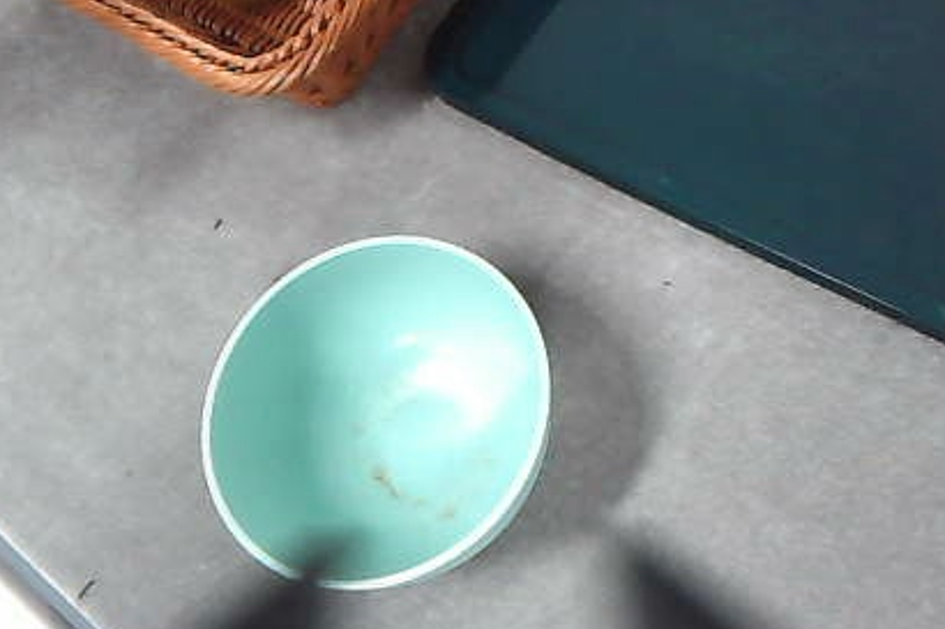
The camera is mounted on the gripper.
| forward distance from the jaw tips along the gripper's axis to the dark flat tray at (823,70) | 29.8 centimetres |
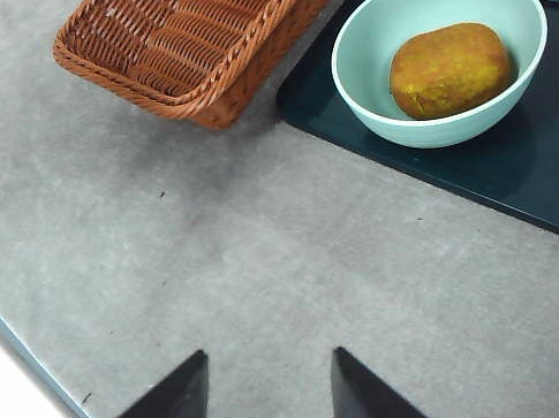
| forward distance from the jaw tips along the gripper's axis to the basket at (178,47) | 38.8 centimetres |
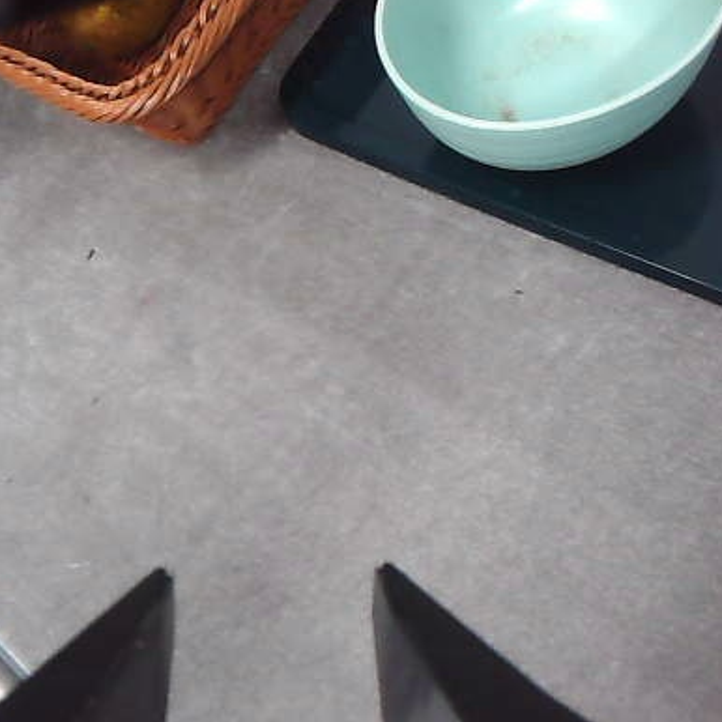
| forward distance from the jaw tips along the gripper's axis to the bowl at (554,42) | 27.2 centimetres |
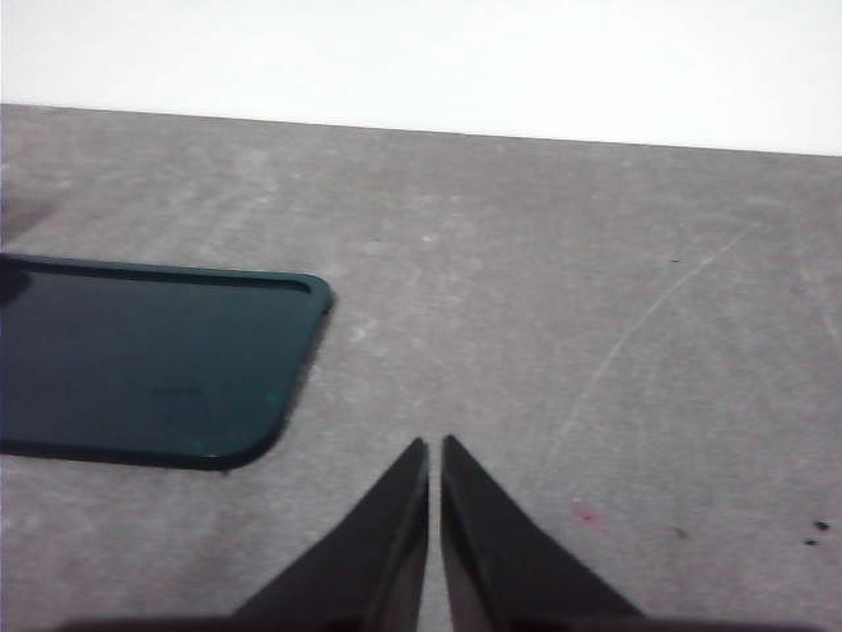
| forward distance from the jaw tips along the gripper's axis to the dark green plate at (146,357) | 18.8 centimetres |
